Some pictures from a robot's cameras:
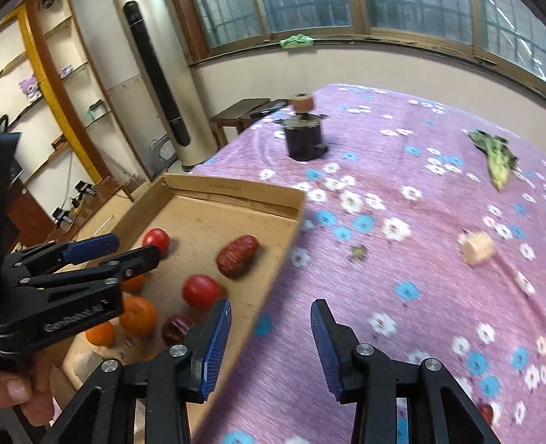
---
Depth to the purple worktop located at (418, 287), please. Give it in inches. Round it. Around 7 inches
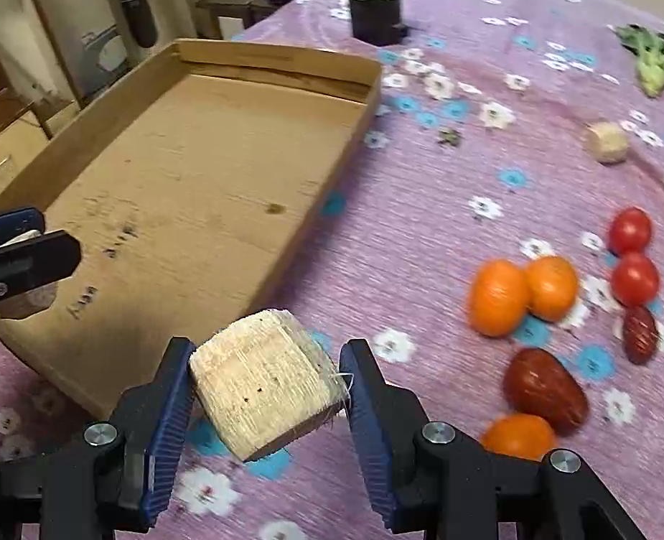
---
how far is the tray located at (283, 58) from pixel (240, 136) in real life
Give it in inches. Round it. Around 3 inches
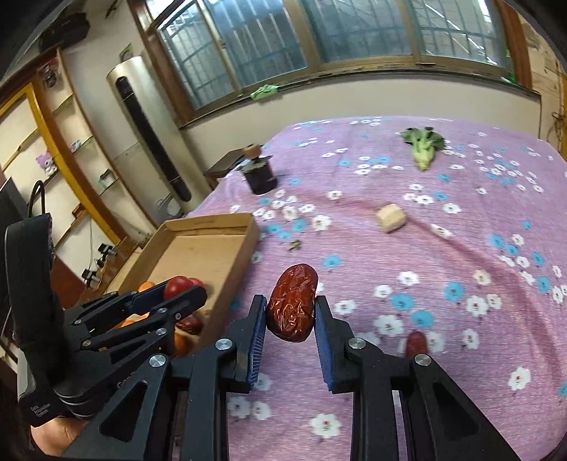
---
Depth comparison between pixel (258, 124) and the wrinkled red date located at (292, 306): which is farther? Pixel (258, 124)
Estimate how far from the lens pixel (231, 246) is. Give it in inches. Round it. Around 13 inches
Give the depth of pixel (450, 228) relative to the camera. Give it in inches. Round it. Around 9 inches
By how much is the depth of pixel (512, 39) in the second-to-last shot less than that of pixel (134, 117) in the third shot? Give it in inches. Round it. 37 inches
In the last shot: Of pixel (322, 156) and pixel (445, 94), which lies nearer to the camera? Pixel (322, 156)
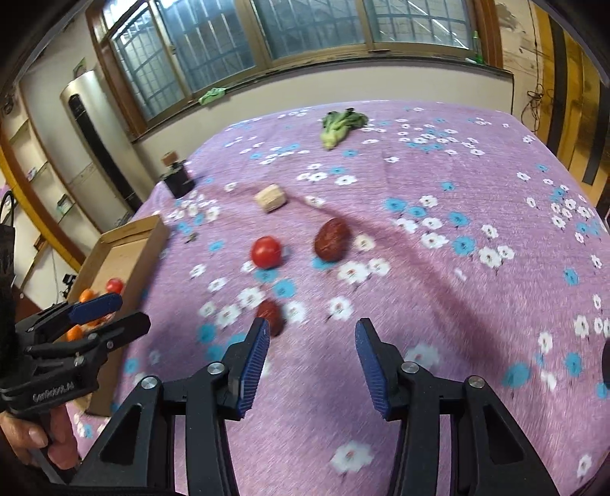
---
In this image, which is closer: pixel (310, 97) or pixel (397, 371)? Pixel (397, 371)
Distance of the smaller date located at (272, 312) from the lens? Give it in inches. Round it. Around 7 inches
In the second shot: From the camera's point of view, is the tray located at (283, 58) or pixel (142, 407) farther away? The tray located at (283, 58)
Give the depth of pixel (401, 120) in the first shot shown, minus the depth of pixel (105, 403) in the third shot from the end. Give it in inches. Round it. 8 inches
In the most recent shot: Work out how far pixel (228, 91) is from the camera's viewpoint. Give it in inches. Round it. Around 43 inches
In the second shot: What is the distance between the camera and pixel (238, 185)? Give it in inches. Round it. Around 11 inches
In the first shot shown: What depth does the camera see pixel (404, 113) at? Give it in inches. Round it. Around 16 inches
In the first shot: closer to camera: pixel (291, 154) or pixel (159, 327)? Pixel (159, 327)
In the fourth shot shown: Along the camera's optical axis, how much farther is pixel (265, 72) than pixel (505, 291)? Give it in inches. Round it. Around 34 inches
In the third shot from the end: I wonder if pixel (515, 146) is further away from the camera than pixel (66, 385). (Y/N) Y
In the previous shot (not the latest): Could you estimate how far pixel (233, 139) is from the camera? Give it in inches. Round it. Around 67 inches
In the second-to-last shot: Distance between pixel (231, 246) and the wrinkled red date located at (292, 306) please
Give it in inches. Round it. Around 9 inches
